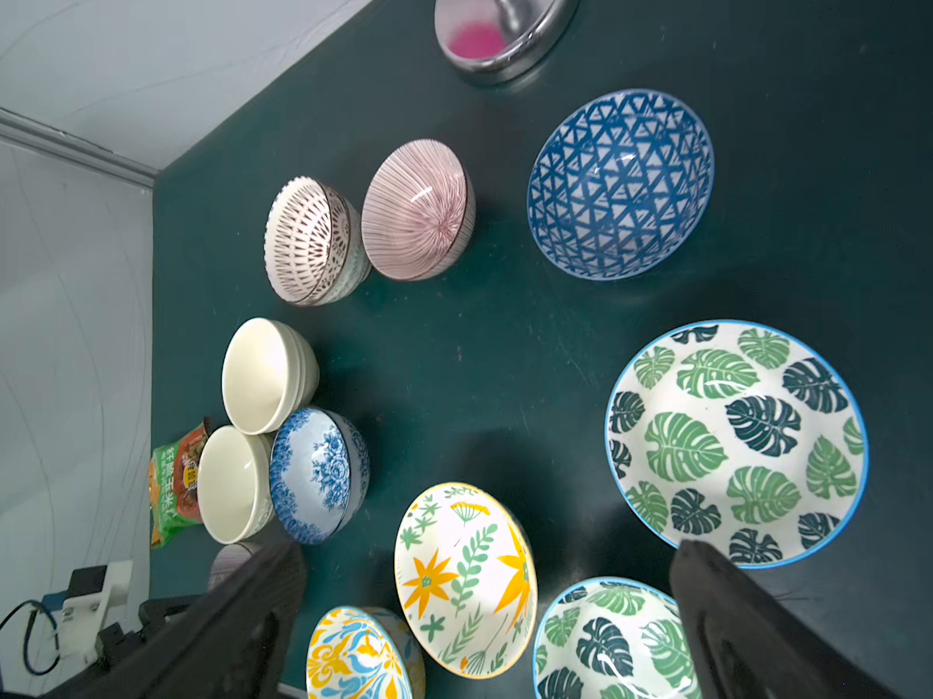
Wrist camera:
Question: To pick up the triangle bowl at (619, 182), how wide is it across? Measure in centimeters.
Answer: The real-world width of the triangle bowl at (619, 182) is close to 11.7 centimeters.

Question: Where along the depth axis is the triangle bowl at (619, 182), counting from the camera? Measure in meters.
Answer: The camera sees the triangle bowl at (619, 182) at a depth of 0.291 meters.

